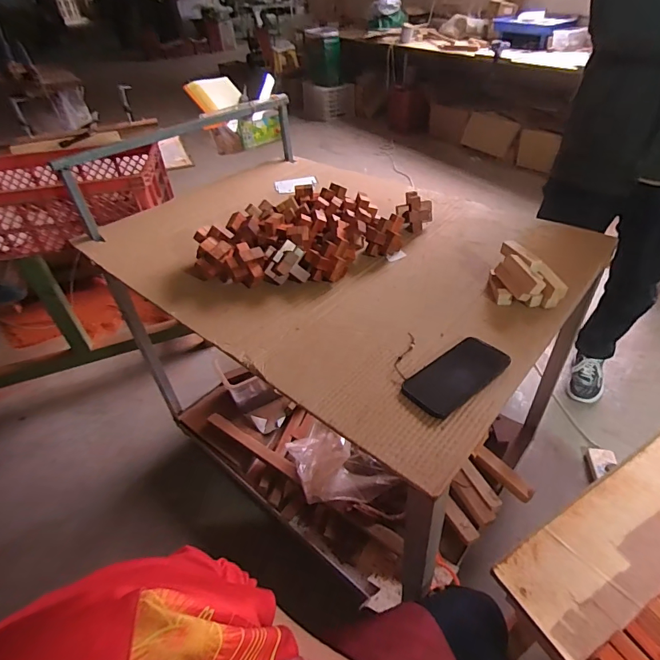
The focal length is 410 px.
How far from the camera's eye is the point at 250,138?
1203mm

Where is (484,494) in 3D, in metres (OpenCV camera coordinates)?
(0.402, 0.429, 1.069)

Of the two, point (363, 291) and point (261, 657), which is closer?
point (261, 657)

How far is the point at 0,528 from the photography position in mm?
1305

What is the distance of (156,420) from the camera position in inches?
61.62

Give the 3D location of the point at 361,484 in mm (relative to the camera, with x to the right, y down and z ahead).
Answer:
(85, 422, 1116)

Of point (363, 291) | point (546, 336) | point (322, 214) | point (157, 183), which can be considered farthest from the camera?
point (157, 183)

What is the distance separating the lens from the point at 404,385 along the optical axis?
0.59 meters

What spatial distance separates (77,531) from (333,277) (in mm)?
1237

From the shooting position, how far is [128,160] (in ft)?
4.28

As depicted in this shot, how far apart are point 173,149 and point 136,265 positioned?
3.189ft

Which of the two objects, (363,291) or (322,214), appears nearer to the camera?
(363,291)

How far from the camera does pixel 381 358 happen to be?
2.082 ft

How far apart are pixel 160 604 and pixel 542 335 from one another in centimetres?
63.6

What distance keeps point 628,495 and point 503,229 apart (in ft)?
1.85

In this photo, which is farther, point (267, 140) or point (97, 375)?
point (97, 375)

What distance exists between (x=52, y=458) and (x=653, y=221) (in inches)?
79.82

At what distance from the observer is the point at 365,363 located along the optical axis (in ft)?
2.06

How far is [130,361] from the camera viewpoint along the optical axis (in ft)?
5.62

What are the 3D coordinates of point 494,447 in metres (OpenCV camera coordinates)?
(0.486, 0.347, 1.209)

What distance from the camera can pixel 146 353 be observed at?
4.380ft

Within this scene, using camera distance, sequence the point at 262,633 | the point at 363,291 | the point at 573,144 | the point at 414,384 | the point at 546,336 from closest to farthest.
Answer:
the point at 262,633 → the point at 414,384 → the point at 546,336 → the point at 363,291 → the point at 573,144

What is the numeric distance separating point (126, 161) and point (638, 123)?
4.464ft
